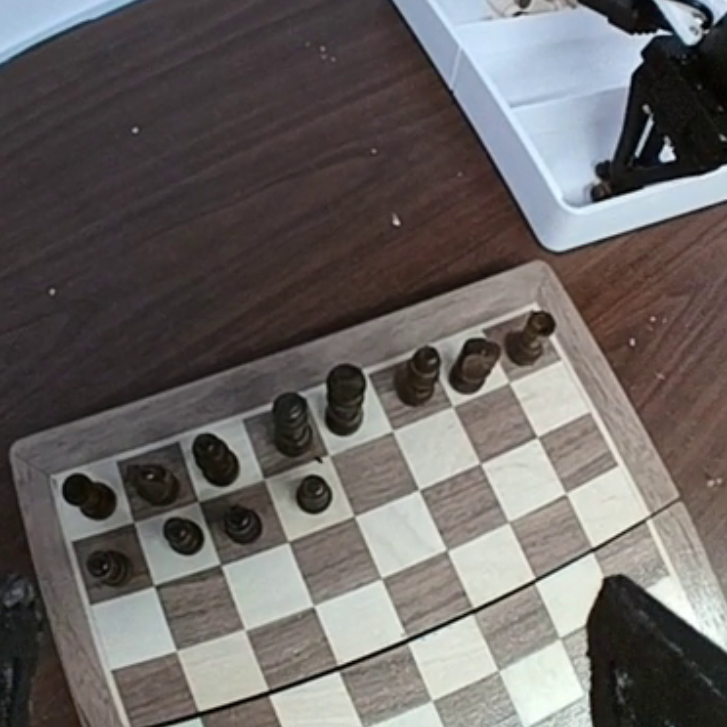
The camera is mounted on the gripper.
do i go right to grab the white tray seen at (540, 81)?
Yes.
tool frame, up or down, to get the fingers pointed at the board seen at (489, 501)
down
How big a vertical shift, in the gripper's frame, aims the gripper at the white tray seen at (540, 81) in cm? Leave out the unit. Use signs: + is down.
-3.8
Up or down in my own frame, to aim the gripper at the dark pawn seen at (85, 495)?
down
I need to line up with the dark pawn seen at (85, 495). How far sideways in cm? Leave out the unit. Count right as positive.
-9.4
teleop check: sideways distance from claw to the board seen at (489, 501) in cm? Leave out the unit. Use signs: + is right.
7.7
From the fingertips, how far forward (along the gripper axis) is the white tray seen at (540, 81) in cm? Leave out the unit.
38.5
